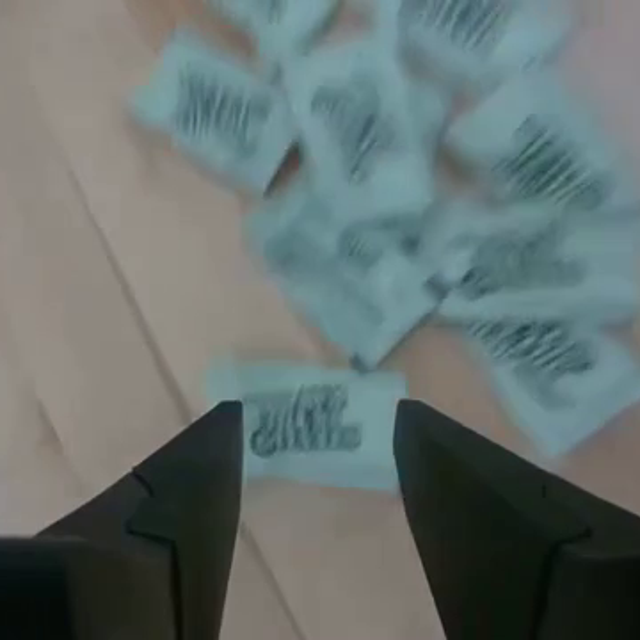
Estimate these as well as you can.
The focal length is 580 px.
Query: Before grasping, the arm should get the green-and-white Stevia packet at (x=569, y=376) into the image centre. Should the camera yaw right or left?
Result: right
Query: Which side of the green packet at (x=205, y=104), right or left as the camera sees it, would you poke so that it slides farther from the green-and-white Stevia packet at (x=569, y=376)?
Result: right
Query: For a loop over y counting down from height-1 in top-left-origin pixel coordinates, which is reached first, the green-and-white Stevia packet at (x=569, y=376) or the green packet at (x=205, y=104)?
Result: the green-and-white Stevia packet
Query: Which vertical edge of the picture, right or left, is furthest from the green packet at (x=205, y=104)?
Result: right
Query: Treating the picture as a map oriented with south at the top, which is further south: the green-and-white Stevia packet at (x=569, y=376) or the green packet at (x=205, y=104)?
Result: the green packet
